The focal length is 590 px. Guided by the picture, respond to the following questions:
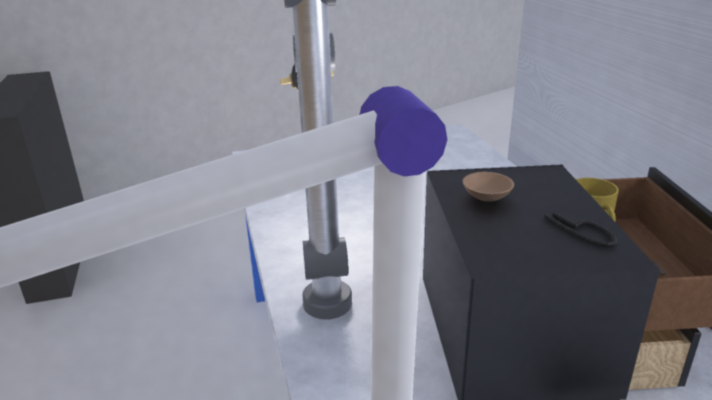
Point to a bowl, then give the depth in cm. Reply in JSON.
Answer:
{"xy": [488, 186], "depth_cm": 113.0}

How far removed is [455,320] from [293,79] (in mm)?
725

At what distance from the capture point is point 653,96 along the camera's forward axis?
154.9 cm

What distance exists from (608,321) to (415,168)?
0.63 metres

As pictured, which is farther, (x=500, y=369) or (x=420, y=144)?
(x=500, y=369)

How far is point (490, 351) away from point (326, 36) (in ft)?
1.95

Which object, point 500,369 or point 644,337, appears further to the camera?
point 644,337

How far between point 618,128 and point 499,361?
1.03 metres

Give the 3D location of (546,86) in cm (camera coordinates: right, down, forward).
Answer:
(65.3, -38.9, 202.1)

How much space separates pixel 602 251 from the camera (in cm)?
92.9

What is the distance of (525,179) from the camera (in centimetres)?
116.7

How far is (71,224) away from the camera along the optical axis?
40.7cm

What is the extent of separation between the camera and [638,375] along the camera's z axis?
1.00 metres

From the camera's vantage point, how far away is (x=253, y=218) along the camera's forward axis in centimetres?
159.7

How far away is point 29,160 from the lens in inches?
94.85

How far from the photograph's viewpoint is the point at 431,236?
1.20 metres

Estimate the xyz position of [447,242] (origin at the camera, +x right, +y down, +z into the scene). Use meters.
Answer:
(0.161, 0.074, 1.030)

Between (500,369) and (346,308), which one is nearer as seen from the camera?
(500,369)
